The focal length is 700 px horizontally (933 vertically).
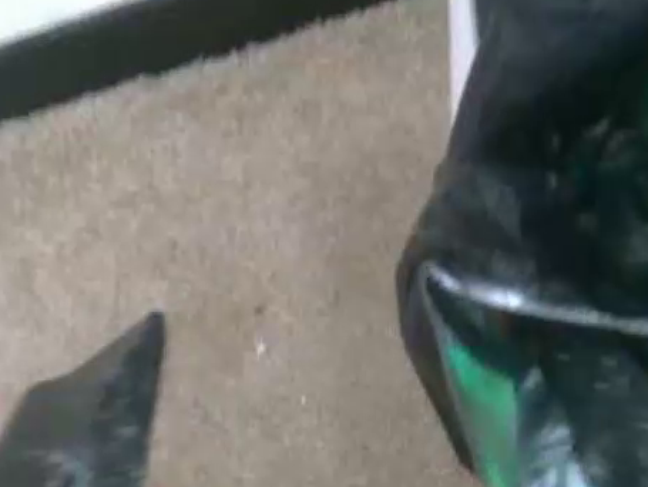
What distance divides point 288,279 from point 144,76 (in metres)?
0.193

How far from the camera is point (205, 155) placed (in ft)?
1.637

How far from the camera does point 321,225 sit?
0.459m

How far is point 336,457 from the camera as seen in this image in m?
0.383

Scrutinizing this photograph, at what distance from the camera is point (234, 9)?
536 mm

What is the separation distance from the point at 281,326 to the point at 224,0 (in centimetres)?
21.2

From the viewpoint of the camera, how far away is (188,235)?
467 millimetres

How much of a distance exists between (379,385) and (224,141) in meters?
0.187

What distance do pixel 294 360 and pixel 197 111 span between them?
182 mm

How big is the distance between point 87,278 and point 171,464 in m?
0.126

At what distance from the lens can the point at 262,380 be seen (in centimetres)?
40.9

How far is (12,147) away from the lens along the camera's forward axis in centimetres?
52.3

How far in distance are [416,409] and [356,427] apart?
0.114ft

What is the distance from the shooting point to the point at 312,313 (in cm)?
42.8

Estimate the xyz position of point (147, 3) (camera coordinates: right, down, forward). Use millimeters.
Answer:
(-132, -135, 526)

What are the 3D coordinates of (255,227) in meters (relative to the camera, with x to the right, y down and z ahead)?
(-0.045, -0.008, 0.464)

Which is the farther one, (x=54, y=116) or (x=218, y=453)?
(x=54, y=116)

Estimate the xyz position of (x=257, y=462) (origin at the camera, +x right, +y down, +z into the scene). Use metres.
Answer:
(-0.037, 0.092, 0.386)

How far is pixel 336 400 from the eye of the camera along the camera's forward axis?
399 mm
